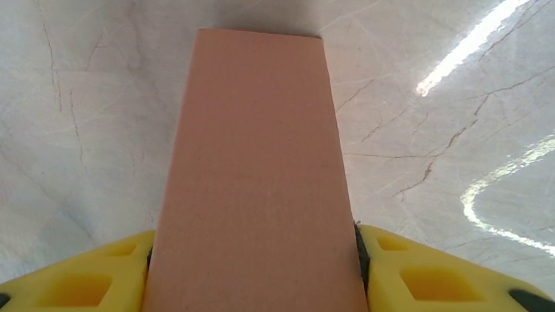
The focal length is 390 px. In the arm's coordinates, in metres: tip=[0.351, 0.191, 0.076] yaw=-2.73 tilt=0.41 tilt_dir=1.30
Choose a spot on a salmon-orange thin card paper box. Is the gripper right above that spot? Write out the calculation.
Salmon-orange thin card paper box: pixel (256, 259)
Spot straight below the gripper: (301, 74)
Error right in the picture ≈ 0.003 m
Error up in the picture ≈ 0.017 m (measured in the arm's xy plane; from this camera angle, the point appears below the landing spot)
Picture right, in the arm's axes = (cos(yaw), sin(yaw)) = (cos(-2.73), sin(-2.73)) = (-0.916, -0.400)
Picture up, in the arm's axes = (-sin(yaw), cos(yaw)) = (0.400, -0.916)
Move = error right * picture right + error up * picture up = 0.003 * (-0.916, -0.400) + 0.017 * (0.400, -0.916) = (0.004, -0.017) m
New position = tip + move = (0.351, 0.191) + (0.004, -0.017) = (0.355, 0.174) m
Length of the move = sqrt(0.004^2 + (-0.017)^2) = 0.017 m
Lined up (within 0.02 m)? 0.017 < 0.02, so yes
